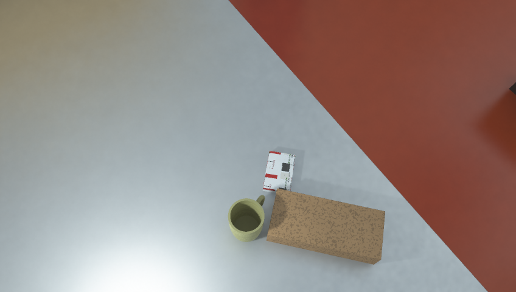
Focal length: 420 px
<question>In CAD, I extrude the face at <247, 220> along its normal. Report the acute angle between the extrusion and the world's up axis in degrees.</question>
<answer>0°</answer>
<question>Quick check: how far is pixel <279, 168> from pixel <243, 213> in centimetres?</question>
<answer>15 cm</answer>
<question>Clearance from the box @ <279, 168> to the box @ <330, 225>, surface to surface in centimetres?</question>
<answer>1 cm</answer>
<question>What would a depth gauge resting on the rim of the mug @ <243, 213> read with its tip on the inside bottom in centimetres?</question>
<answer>10 cm</answer>
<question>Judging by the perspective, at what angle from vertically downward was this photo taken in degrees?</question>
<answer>26°</answer>
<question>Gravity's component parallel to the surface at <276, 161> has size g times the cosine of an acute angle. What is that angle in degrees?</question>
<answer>90°</answer>
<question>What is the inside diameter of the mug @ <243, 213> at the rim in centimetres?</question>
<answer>7 cm</answer>
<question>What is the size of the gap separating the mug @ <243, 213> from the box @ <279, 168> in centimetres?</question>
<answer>4 cm</answer>
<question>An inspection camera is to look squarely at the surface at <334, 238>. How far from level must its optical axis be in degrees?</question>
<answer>90°</answer>
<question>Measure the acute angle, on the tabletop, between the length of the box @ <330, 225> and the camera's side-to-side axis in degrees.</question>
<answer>12°</answer>
